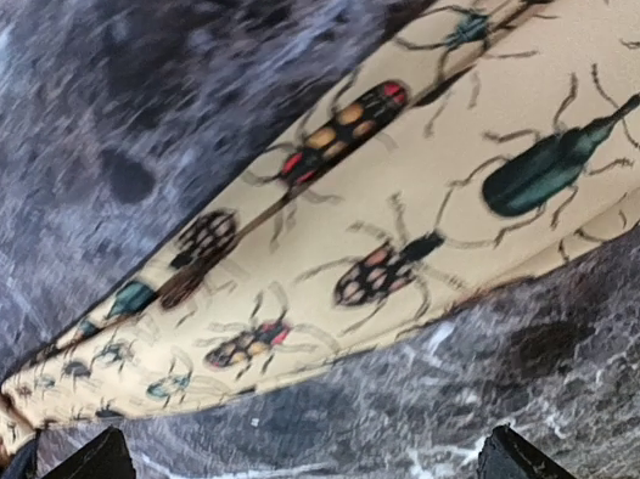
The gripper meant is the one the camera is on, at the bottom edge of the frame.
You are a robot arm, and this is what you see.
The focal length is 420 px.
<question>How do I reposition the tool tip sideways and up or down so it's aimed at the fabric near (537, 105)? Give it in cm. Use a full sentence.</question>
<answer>The gripper is lined up with the fabric once it moves 3.7 centimetres to the right and 8.3 centimetres up.</answer>
